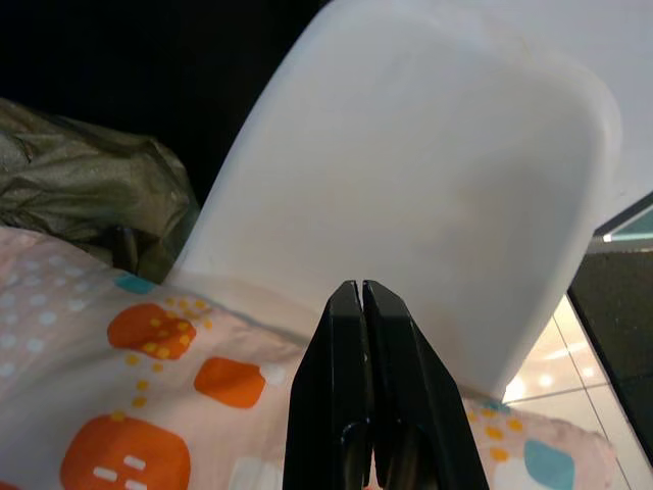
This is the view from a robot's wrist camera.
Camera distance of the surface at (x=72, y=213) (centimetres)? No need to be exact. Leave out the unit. 44
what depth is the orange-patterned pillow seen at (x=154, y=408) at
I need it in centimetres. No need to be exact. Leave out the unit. 28
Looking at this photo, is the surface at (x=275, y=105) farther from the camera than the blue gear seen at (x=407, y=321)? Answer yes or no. not in view
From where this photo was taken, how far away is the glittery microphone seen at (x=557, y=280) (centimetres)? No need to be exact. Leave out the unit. not in this picture
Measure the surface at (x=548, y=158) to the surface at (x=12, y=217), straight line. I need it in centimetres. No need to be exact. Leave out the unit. 49
